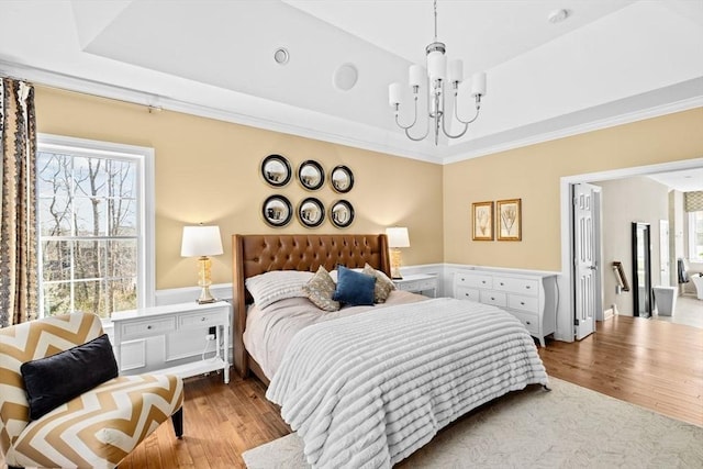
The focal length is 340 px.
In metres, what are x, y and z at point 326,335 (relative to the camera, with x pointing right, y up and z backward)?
(-0.16, -0.66, -2.20)

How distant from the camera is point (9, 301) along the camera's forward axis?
7.89 feet

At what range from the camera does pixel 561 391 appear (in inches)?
113

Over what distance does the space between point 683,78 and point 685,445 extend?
2864mm

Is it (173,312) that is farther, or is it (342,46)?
(342,46)

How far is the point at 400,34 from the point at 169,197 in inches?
109

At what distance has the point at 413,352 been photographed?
2039mm

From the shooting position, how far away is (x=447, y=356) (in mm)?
2143

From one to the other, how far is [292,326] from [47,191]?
7.81 ft

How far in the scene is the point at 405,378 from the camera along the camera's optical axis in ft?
6.26

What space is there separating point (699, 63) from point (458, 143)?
2.46 m

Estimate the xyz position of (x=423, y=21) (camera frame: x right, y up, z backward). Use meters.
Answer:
(0.67, 1.98, -3.14)

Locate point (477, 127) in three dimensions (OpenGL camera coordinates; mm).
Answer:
(1674, 1419, -4488)

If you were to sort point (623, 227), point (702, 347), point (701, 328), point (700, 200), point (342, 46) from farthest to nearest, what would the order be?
point (700, 200) > point (623, 227) > point (701, 328) > point (702, 347) > point (342, 46)

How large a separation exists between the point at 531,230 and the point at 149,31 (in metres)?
4.71

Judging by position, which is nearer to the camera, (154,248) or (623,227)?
(154,248)

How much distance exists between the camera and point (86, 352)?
6.79 ft

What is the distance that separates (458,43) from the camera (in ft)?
11.4

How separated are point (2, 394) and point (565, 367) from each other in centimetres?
437

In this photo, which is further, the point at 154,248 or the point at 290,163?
the point at 290,163

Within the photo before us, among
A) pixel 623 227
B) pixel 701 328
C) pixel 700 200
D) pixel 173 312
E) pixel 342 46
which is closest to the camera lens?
pixel 173 312

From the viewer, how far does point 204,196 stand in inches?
136

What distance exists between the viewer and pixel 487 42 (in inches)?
136
